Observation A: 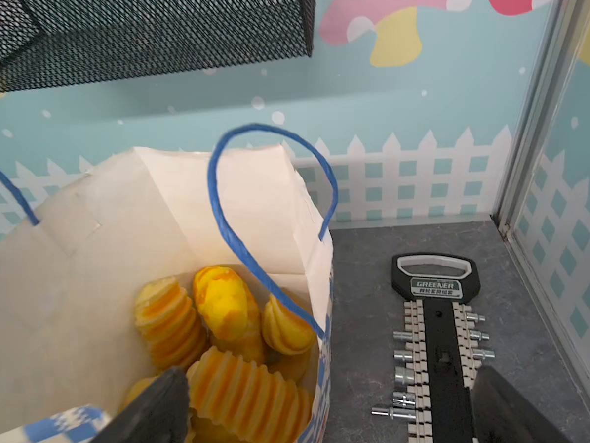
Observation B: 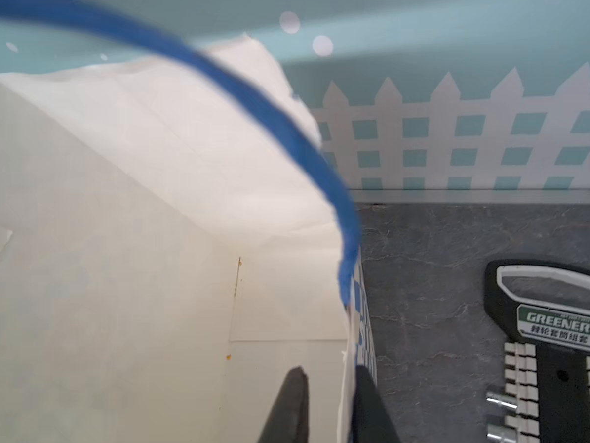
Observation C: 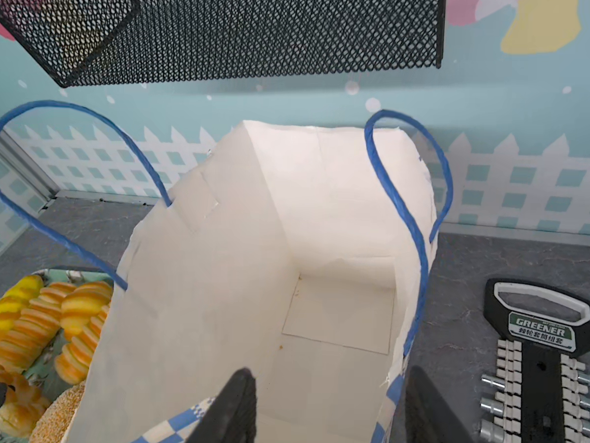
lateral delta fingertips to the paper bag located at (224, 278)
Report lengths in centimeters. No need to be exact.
Left by 11 centimeters
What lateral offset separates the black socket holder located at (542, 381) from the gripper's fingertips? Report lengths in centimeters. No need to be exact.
Right by 24 centimeters
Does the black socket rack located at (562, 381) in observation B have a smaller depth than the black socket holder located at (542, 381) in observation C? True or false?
True
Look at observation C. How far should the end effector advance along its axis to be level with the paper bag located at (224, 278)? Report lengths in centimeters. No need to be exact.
21 centimeters
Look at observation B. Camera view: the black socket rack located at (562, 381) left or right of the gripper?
Right
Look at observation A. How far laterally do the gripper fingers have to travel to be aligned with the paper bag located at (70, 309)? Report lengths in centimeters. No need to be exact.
Left by 23 centimeters
